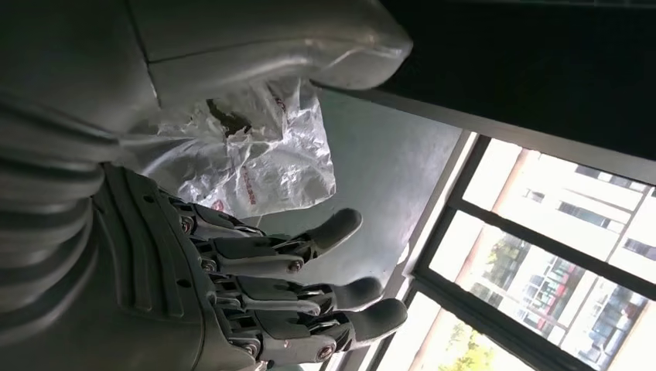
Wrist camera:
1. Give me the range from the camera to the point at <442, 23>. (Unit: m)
0.198 m
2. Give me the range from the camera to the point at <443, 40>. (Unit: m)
0.198 m
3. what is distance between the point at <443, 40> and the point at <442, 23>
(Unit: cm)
1.1 cm
